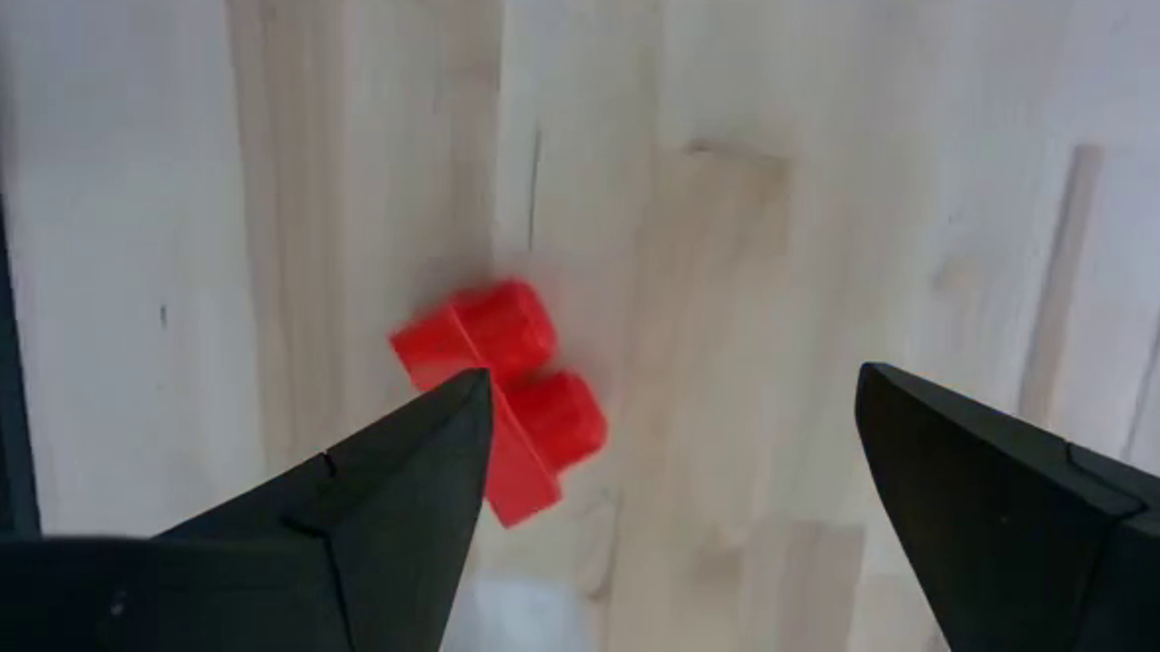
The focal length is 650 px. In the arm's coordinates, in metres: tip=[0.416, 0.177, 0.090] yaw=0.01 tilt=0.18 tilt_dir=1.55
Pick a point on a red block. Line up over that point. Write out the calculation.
Red block: at (489, 332)
Spot straight below the gripper: (660, 299)
Error right in the image: about -0.047 m
Error up in the image: about -0.004 m
Image right, in the arm's axes = (cos(yaw), sin(yaw)) = (cos(0.01), sin(0.01)) = (1.000, 0.010)
Image up, in the arm's axes = (-sin(yaw), cos(yaw)) = (-0.010, 1.000)
Move = error right * image right + error up * image up = -0.047 * (1.000, 0.010) + (-0.004) * (-0.010, 1.000) = (-0.047, -0.004) m
Target = tip + move = (0.416, 0.177) + (-0.047, -0.004) = (0.369, 0.173) m
Length of the move = sqrt((-0.047)^2 + (-0.004)^2) = 0.047 m
Lined up before the move (within 0.02 m)? 0.047 >= 0.02, so no
